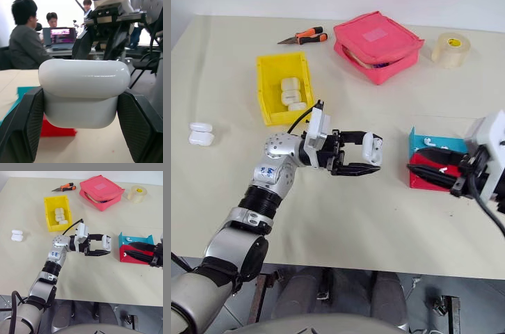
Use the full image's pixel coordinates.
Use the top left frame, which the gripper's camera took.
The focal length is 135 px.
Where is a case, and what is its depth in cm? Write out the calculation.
Position in the image: (84, 93)
Edge pixels: (43, 92), (118, 95)
Size in pixels = √((118 - 43)² + (95 - 92)²) = 75 px
Physical size ≈ 4.7 cm
Distance from the camera = focal length × physical size / size in pixels = 135 × 4.7 / 75 = 8.5 cm
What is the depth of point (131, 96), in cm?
7.8
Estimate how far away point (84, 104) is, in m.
0.085
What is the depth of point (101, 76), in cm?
7.5
